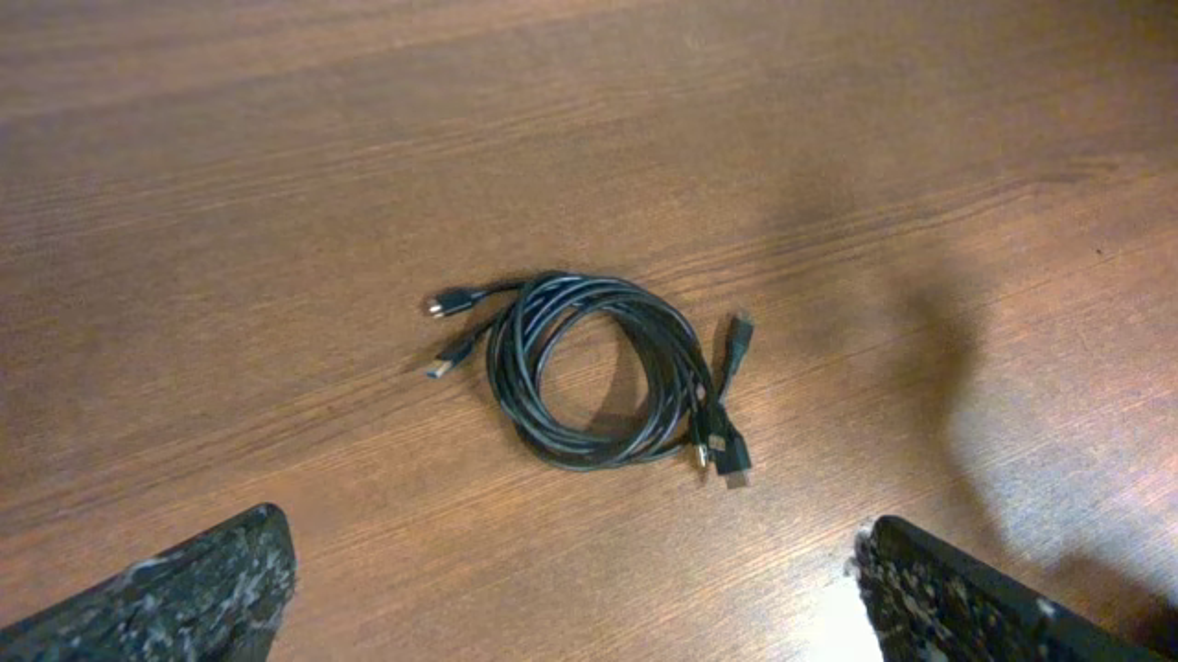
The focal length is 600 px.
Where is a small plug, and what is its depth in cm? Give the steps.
Pixel: (455, 300)
Edge pixels: (427, 309), (483, 291)
Span in pixels = sqrt((483 - 427)^2 + (309 - 291)^2) = 59 px
Real span ≈ 3.7 cm
Depth = focal length * real span / span in pixels = 600 * 3.7 / 59 = 37.6 cm
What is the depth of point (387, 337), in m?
0.38
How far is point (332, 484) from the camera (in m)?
0.34
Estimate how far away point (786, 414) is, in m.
0.40
